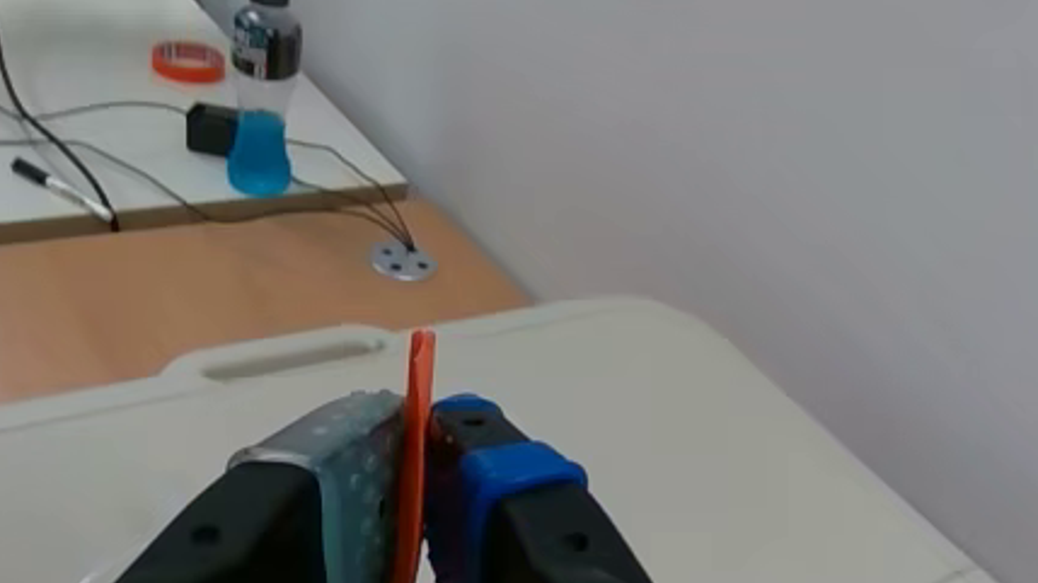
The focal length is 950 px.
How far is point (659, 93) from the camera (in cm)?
80.5
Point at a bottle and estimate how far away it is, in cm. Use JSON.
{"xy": [267, 35], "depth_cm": 93.3}
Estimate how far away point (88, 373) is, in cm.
79.0
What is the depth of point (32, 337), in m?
0.808
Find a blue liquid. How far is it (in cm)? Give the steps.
Location: (257, 163)
Edge pixels: (260, 112), (260, 194)
Span in pixels = 194 - 112 = 82 px
Physical span ≈ 8.7 cm
Depth = focal length * physical span / span in pixels = 950 * 8.7 / 82 = 100.8 cm
